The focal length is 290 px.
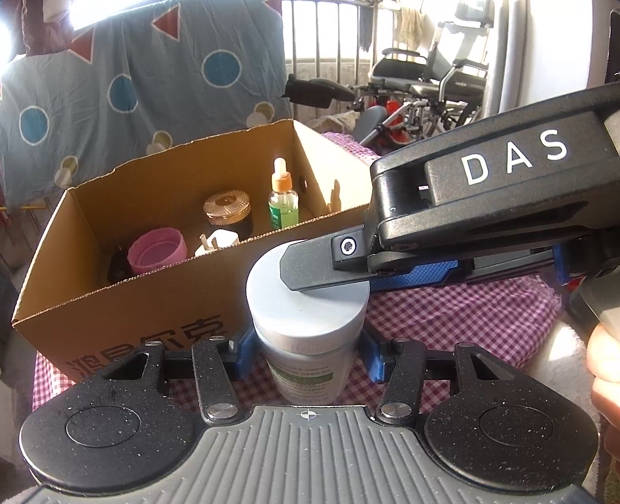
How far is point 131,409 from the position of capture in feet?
0.176

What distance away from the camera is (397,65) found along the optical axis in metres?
1.266

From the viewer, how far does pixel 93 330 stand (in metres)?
0.150

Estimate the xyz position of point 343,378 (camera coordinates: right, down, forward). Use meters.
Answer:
(0.016, 0.059, 0.129)

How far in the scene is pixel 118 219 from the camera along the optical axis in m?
0.307

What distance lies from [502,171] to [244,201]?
0.998 ft

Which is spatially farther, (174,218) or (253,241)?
(174,218)

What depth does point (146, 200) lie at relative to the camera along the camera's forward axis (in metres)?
0.314

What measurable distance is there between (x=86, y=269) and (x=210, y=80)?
132.6 cm

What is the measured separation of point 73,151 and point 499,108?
6.246 ft

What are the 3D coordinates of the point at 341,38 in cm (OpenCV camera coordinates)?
(18.0, -124.1, 138.3)

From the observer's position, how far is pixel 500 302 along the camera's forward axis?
258mm

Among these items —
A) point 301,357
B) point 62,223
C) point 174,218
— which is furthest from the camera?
point 174,218

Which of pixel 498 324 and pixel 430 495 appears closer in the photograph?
pixel 430 495

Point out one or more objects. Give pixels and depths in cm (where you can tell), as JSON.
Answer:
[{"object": "gold-lidded dark jar", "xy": [227, 211], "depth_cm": 31.1}, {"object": "white plug", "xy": [219, 241]}, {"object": "pink cup", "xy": [155, 251], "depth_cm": 31.1}, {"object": "white jar", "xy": [305, 339], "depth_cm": 9.5}, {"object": "green dropper bottle", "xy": [283, 198], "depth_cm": 30.3}, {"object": "open cardboard box", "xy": [123, 307], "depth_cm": 15.2}]

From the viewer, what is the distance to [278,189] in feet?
0.971

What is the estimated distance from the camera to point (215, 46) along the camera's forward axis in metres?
1.131

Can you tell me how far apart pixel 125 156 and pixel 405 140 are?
1583 millimetres
